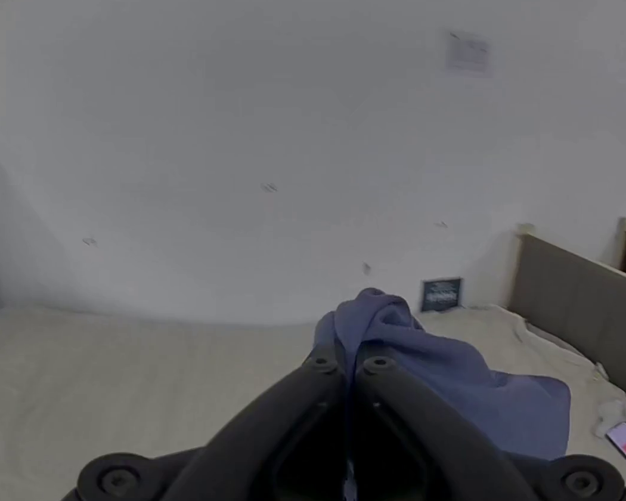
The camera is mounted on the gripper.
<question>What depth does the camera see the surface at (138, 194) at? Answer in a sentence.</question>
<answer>Looking through the camera, the surface at (138, 194) is about 99.1 cm away.</answer>
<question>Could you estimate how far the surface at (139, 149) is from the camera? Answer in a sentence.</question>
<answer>The depth at the surface at (139, 149) is 94.7 cm.</answer>
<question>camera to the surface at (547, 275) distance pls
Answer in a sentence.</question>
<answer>The depth at the surface at (547, 275) is 94.7 cm.</answer>
